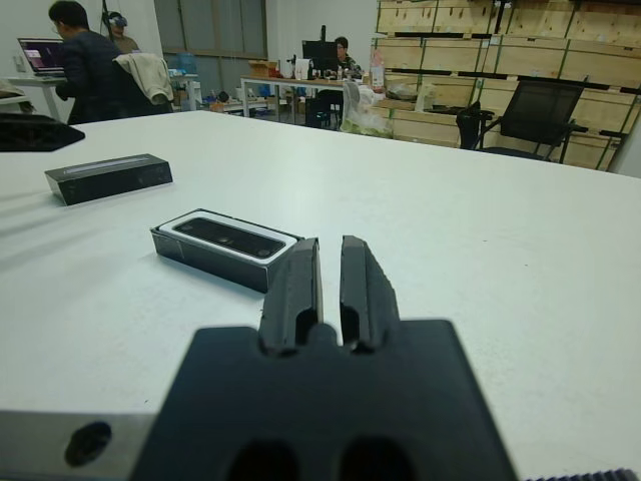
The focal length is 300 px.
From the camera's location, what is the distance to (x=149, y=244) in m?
0.243

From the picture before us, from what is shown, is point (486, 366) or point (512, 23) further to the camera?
point (512, 23)

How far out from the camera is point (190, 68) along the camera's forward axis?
11.969 ft

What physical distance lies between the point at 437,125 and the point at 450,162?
2183 millimetres

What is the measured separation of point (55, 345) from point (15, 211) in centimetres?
22.7

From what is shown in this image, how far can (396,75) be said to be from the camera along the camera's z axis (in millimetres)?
2627

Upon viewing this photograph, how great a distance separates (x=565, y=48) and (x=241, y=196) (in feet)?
8.678

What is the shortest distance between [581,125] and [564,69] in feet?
1.307

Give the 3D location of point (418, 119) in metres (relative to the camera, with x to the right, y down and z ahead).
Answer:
(0.718, -1.132, 2.449)

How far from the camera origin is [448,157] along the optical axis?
541 millimetres

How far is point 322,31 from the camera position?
3.627 meters

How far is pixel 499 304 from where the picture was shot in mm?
199

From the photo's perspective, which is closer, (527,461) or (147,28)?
(527,461)

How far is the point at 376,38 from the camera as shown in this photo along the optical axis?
2.625 m

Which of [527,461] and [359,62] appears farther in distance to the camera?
[359,62]

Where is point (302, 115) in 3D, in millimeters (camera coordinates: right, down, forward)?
(-373, -1882, 3958)

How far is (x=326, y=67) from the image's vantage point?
11.362ft
